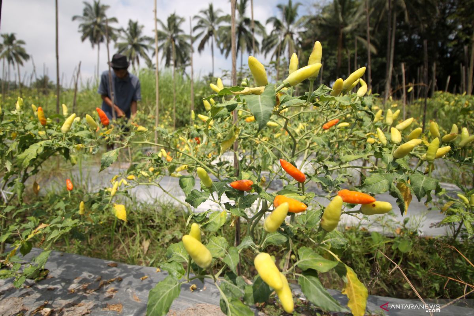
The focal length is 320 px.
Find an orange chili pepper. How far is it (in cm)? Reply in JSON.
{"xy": [355, 197], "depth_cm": 33.9}
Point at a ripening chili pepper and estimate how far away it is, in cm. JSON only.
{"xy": [300, 75], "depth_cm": 34.2}
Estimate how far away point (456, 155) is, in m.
0.467
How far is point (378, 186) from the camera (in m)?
0.392
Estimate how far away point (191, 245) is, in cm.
31.2
